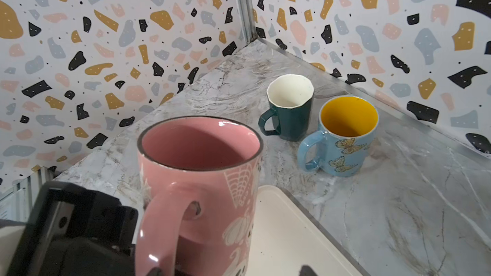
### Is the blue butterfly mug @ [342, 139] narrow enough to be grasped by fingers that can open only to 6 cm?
No.

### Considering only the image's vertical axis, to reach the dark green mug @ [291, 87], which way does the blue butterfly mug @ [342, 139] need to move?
Up.

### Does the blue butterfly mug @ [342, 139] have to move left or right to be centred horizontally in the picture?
Left.

